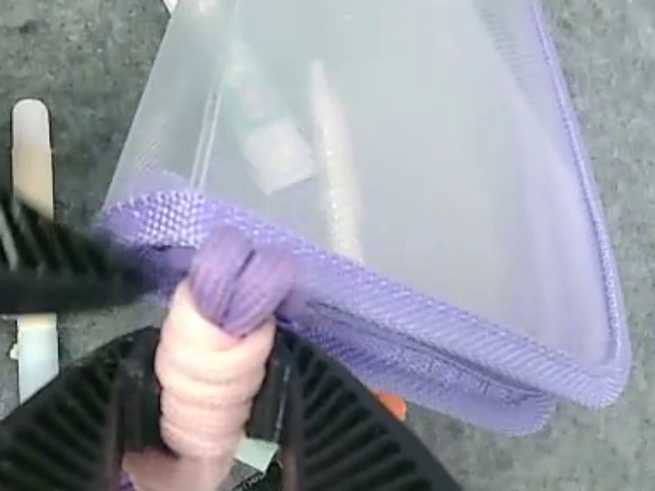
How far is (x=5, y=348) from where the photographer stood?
9.27 inches

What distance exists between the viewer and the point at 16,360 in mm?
236

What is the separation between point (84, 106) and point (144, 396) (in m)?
0.158

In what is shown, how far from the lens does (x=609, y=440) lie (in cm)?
31.0

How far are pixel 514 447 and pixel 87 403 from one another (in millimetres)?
221

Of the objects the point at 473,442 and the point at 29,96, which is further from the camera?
the point at 473,442

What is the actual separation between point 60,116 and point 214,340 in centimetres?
15.9

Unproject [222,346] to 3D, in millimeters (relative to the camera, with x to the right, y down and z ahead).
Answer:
(-16, 15, 115)

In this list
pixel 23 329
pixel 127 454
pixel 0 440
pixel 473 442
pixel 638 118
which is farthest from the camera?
pixel 638 118

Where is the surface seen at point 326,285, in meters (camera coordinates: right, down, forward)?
(0.000, 0.007, 0.137)

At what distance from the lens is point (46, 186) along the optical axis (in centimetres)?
23.6

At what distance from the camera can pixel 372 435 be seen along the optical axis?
10.4 centimetres

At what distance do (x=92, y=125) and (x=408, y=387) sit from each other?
0.143 meters

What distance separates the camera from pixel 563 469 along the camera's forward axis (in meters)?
0.302

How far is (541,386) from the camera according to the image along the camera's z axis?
6.77 inches

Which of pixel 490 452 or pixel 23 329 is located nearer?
pixel 23 329

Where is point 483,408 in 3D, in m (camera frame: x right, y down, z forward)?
(0.035, 0.036, 0.178)

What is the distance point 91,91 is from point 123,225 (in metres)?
0.139

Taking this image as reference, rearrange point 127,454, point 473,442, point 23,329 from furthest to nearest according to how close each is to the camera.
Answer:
point 473,442, point 23,329, point 127,454

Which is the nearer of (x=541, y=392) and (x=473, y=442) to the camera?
(x=541, y=392)

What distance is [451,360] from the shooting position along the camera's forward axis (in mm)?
162

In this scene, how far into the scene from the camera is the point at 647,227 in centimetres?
32.2
